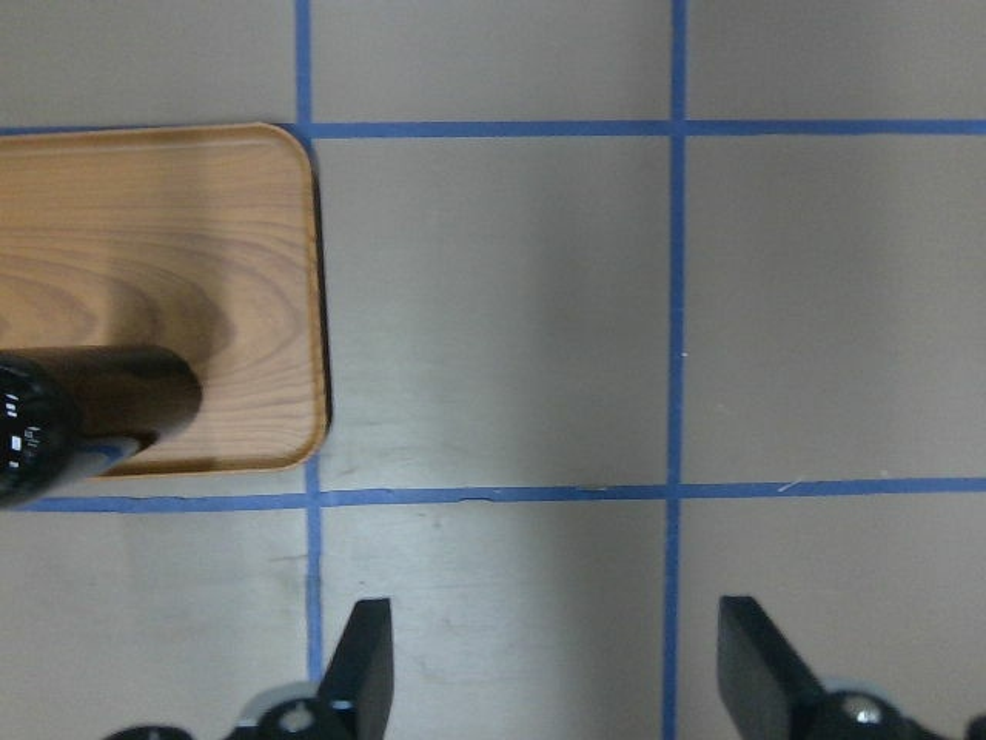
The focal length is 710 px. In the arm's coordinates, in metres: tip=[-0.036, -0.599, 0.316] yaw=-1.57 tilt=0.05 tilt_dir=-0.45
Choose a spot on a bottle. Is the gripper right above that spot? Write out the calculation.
Bottle: pixel (83, 407)
Going straight down, the gripper lands at: (506, 429)
Offset right in the picture ~ -0.206 m
Offset up in the picture ~ 0.032 m
Picture right, in the arm's axes = (cos(yaw), sin(yaw)) = (cos(-1.57), sin(-1.57)) = (0.001, -1.000)
Picture up, in the arm's axes = (-sin(yaw), cos(yaw)) = (1.000, 0.001)
Move = offset right * picture right + offset up * picture up = -0.206 * (0.001, -1.000) + 0.032 * (1.000, 0.001) = (0.032, 0.206) m
New position = tip + move = (-0.036, -0.599) + (0.032, 0.206) = (-0.004, -0.393) m
Distance to move = sqrt(0.032**2 + 0.206**2) = 0.208 m
Lined up (within 0.02 m)? 0.208 >= 0.02, so no
